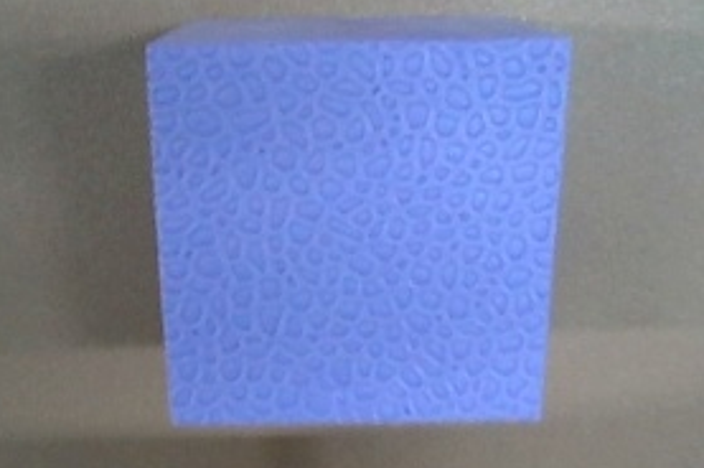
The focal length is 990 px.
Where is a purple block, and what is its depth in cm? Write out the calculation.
Position in the image: (362, 171)
Opposite edges: (158, 221), (555, 221)
Span in the image = 555 − 158 = 397 px
True span ≈ 5.9 cm
Distance = focal length × true span ÷ span in the image = 990 × 5.9 ÷ 397 = 14.7 cm
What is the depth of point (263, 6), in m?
0.191
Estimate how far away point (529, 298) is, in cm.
15.0
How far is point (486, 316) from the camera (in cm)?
15.1
